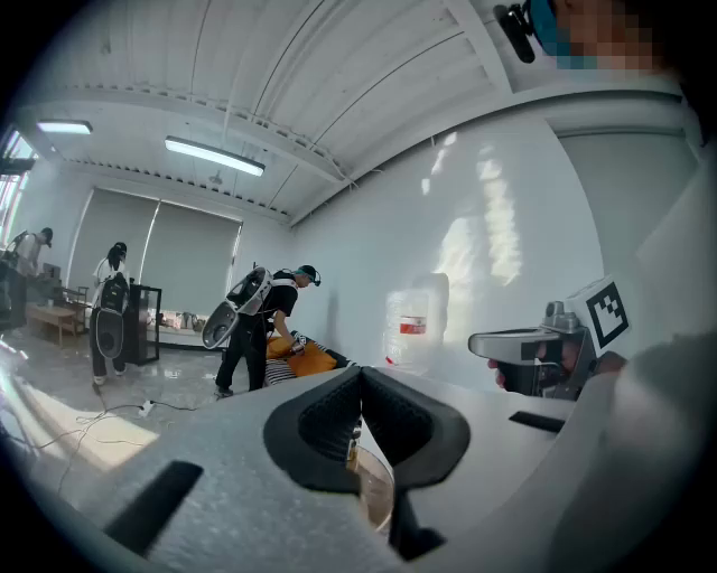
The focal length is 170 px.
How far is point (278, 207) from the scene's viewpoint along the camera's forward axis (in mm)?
3083

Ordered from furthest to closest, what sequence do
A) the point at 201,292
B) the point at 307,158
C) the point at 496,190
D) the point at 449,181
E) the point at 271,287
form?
the point at 201,292, the point at 307,158, the point at 271,287, the point at 449,181, the point at 496,190

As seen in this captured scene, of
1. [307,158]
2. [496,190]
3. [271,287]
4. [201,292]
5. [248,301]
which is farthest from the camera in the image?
[201,292]

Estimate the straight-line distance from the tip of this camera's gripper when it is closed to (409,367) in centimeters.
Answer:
98.9

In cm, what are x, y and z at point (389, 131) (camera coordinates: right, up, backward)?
(31.8, 153.8, -134.8)

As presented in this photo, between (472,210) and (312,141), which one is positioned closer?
(472,210)

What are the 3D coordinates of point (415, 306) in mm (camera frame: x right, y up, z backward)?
(337, -135, -959)

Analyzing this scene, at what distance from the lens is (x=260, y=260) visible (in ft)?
10.277

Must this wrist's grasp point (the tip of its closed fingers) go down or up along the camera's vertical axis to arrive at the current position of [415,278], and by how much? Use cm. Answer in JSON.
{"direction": "up", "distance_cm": 9.2}

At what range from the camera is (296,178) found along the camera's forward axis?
2.192m

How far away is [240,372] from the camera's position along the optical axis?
2079 millimetres

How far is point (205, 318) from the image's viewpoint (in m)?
2.460

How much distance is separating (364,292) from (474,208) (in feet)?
3.789

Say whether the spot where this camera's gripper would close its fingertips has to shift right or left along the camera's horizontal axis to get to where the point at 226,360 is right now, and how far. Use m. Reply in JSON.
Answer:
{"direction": "left", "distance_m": 1.343}

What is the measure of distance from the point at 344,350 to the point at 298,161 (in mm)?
2188

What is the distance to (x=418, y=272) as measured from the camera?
1.233m

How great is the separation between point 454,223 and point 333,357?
1699 millimetres

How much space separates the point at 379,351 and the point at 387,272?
693mm

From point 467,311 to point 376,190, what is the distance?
1.532 meters

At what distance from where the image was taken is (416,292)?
97.5cm

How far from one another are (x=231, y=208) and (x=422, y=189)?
346.7cm

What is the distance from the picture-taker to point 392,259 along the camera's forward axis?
4.720 ft

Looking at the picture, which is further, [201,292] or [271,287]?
[201,292]

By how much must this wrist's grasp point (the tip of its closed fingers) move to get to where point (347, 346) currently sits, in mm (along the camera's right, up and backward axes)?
(-111, -603, -1570)

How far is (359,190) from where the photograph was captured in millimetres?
1997

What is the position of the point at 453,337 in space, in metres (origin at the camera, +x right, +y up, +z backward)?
(0.606, -0.346, -0.964)
